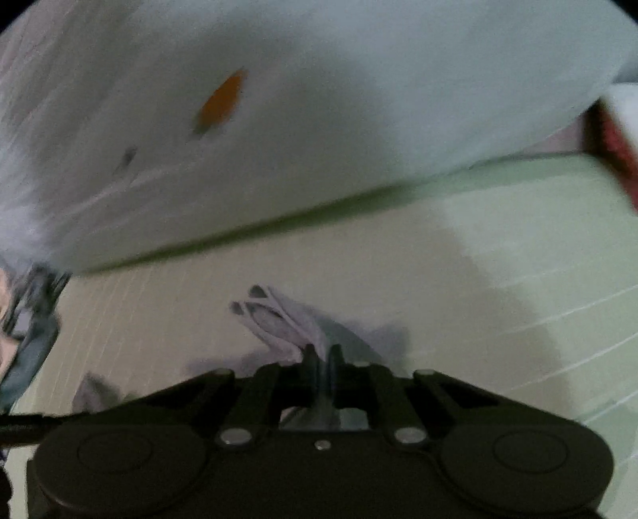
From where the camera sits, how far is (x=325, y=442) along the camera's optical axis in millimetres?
54

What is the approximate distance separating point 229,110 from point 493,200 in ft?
0.982

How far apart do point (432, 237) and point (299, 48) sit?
216mm

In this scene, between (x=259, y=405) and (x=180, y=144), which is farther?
(x=180, y=144)

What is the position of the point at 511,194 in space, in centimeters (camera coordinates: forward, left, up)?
(30.5, -22.9, 10.3)

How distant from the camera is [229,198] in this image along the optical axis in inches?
11.51

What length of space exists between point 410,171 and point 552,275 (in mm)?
185

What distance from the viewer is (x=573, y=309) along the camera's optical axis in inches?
7.51

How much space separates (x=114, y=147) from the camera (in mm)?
226

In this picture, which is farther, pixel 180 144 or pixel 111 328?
pixel 111 328

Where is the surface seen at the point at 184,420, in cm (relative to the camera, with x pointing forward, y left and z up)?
(5.8, 3.3, -3.3)

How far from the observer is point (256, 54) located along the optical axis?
0.573 feet

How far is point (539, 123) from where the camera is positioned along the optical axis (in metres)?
0.269

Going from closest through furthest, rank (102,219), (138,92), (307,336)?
(307,336) → (138,92) → (102,219)

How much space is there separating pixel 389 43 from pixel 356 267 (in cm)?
20.6

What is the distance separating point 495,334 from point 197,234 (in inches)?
13.13

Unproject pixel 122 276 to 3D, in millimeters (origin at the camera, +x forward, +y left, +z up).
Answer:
(396, 327, 3)

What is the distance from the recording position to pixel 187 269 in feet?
1.166

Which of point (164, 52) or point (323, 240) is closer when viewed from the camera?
point (164, 52)

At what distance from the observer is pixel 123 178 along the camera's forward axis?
10.16 inches

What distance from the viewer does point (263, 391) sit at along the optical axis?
0.246 ft

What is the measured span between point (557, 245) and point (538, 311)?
3.74 inches

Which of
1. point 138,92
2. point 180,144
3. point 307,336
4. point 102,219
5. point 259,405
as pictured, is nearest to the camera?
point 259,405
